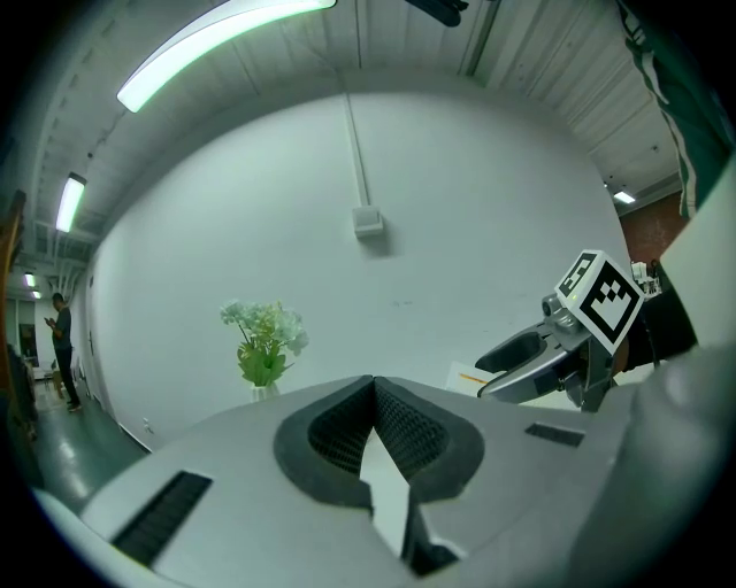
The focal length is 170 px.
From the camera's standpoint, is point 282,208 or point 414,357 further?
point 282,208

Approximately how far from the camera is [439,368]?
0.49 m

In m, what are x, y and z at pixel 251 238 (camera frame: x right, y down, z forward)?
(-0.435, -0.191, 0.551)

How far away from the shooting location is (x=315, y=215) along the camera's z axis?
55.0cm

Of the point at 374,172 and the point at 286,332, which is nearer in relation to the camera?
the point at 286,332

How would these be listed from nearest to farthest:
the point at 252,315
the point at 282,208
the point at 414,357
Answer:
the point at 252,315
the point at 414,357
the point at 282,208

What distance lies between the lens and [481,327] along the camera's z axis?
503mm

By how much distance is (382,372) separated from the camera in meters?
0.50

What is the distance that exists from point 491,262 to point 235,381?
3.306ft

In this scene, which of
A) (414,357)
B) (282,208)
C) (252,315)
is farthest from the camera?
(282,208)

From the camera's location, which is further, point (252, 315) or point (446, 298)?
point (446, 298)

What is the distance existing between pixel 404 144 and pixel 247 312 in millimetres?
775

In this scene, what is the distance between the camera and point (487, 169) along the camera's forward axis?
1.819ft

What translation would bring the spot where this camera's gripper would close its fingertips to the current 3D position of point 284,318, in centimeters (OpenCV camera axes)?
(-14.2, -0.9, 14.5)

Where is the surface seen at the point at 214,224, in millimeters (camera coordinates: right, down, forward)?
(-657, -279, 564)

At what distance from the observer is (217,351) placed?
0.52 metres

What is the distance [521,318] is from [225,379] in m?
1.10

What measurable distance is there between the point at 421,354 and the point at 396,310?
15.5cm

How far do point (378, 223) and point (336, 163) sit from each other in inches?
12.89

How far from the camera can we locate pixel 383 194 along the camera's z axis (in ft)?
1.80

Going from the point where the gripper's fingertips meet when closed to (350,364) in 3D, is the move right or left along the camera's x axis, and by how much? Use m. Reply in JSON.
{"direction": "left", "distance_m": 0.069}

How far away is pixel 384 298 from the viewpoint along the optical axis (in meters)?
0.52

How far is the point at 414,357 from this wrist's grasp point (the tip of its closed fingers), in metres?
0.44

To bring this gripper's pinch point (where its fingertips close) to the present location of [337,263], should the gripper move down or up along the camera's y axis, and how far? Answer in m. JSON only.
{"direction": "up", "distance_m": 0.137}

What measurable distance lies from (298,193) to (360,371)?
0.65 m

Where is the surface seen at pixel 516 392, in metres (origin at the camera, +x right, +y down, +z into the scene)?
(0.138, 0.096, 0.122)

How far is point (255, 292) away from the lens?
532mm
